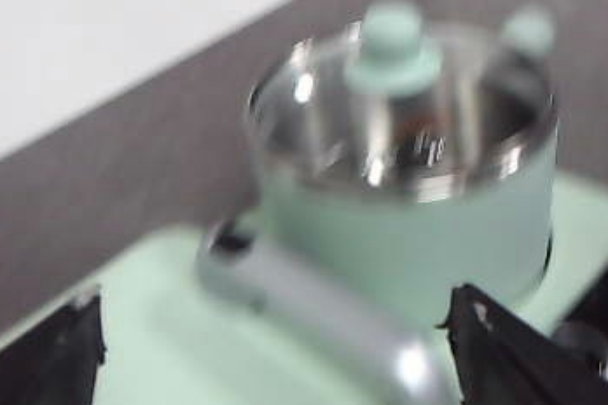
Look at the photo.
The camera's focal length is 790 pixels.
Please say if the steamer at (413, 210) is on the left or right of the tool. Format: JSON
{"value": "right"}
